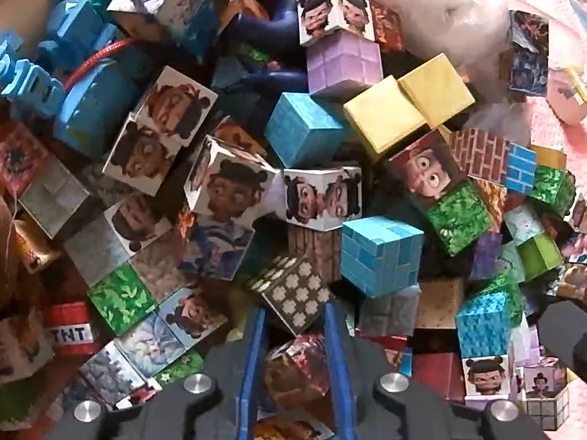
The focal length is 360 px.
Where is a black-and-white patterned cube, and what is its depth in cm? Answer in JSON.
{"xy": [292, 286], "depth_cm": 11.8}
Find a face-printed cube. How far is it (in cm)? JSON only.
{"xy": [230, 181], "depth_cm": 10.4}
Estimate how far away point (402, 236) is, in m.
0.110
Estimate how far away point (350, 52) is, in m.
0.113
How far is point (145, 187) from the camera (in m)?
0.112
